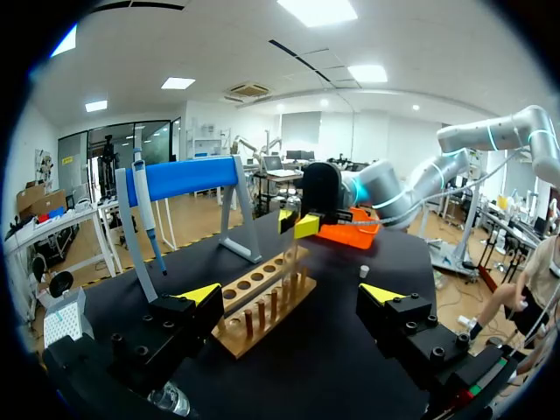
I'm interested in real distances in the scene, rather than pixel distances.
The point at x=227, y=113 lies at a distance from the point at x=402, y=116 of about 4.86 m.
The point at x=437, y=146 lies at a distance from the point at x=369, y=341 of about 5.37 m.
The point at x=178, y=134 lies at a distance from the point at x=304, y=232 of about 5.87 m.
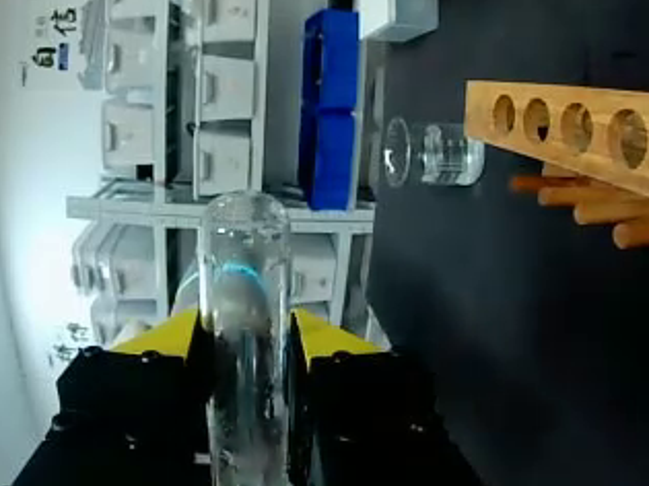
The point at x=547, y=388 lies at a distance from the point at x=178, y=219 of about 1.75 m.
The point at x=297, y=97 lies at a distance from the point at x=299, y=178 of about 0.44 m.
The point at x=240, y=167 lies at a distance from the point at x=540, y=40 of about 1.58 m.
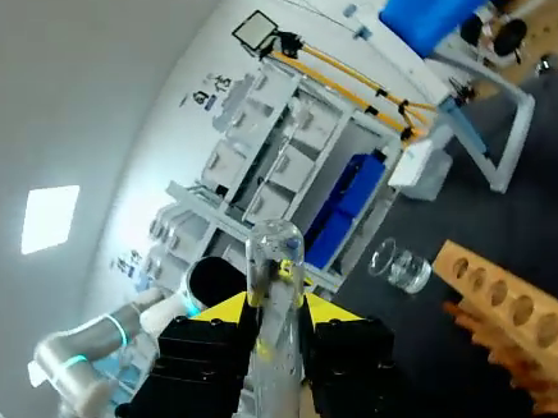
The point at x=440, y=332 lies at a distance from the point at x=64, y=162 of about 2.42 m.
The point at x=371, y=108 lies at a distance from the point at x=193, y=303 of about 1.57 m.
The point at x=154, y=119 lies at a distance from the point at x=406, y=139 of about 2.27 m.
